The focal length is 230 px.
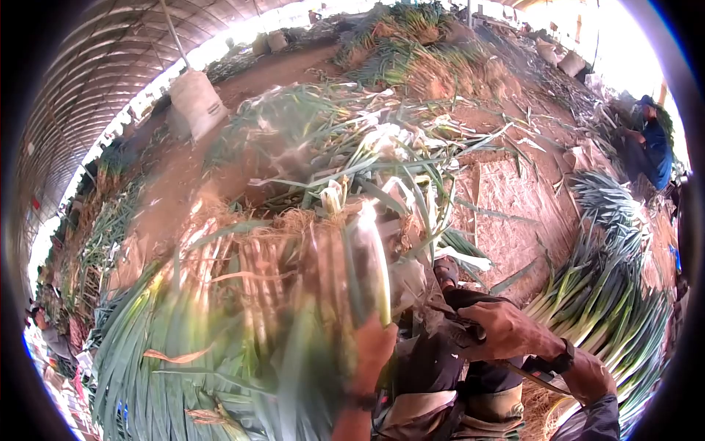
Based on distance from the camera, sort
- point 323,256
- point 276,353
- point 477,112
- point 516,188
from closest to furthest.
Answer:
1. point 276,353
2. point 323,256
3. point 516,188
4. point 477,112

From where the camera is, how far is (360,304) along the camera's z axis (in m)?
0.519

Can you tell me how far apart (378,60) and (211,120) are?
5.819ft

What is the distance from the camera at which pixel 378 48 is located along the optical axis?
1750 mm

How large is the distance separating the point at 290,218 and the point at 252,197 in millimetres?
658

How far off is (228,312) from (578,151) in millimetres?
1958

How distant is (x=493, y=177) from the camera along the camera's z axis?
3.363 feet

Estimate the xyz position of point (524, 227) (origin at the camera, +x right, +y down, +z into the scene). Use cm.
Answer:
(80.4, 2.3, 83.8)

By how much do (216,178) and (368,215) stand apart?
143.6 cm

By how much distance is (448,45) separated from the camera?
1.561m

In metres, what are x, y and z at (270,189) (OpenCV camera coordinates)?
(-0.462, -0.176, 1.221)

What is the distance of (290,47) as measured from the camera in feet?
12.999

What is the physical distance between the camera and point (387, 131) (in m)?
1.252

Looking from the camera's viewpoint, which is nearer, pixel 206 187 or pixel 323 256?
pixel 323 256

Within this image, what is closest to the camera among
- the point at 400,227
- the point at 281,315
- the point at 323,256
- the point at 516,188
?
the point at 281,315

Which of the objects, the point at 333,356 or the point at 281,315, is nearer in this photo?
the point at 333,356

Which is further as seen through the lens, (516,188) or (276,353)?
(516,188)

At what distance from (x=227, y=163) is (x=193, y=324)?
142.0cm

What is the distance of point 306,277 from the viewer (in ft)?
1.873

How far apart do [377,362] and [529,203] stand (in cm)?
106.0

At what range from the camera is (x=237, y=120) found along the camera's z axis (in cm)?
162.5

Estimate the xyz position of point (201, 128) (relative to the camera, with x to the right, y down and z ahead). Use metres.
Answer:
(-1.611, -1.003, 1.882)

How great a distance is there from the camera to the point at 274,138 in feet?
4.821
